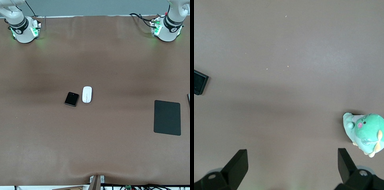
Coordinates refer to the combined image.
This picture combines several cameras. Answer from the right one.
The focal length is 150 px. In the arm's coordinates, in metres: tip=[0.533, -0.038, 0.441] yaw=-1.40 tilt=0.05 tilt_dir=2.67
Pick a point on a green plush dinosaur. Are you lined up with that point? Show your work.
Green plush dinosaur: at (368, 132)
Where the gripper would land: (302, 93)
Offset right in the image ≈ 0.199 m
Offset up in the image ≈ -0.098 m
Image right, in the arm's axes = (cos(yaw), sin(yaw)) = (cos(-1.40), sin(-1.40)) = (0.170, -0.985)
Image up, in the arm's axes = (-sin(yaw), cos(yaw)) = (0.985, 0.170)
Move = offset right · image right + offset up · image up = 0.199 · (0.170, -0.985) + (-0.098) · (0.985, 0.170) = (-0.063, -0.213) m
Target = tip + move = (0.533, -0.038) + (-0.063, -0.213) = (0.470, -0.251) m
Length of the move = √((-0.063)² + (-0.213)²) = 0.222 m
Lined up (within 0.02 m)? 0.222 ≥ 0.02, so no
